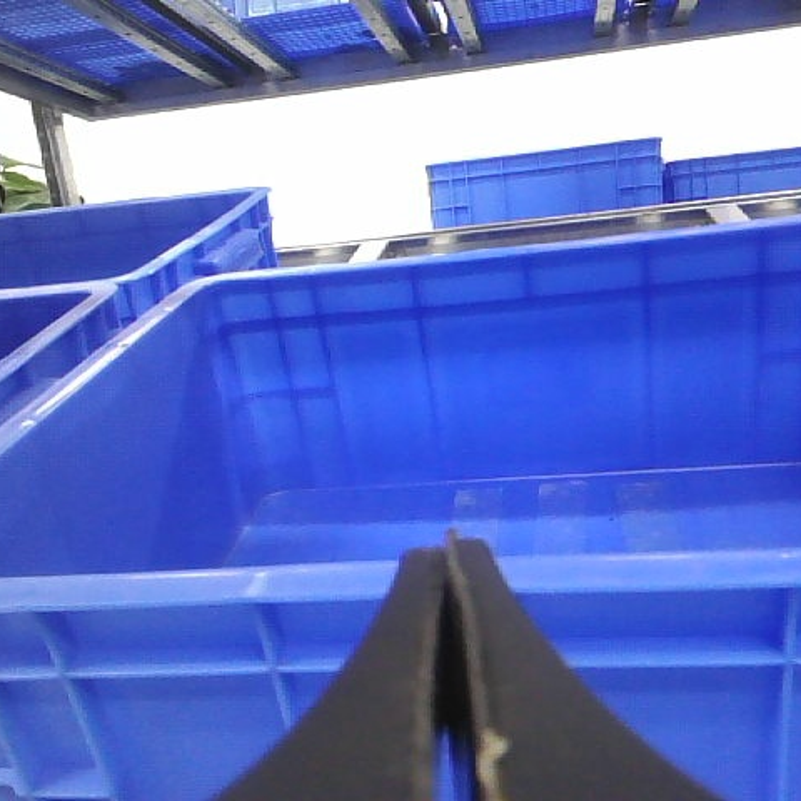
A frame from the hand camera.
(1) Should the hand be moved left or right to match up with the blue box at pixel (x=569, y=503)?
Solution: right
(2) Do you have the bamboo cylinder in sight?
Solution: no
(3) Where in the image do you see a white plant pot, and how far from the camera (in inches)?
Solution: not in frame
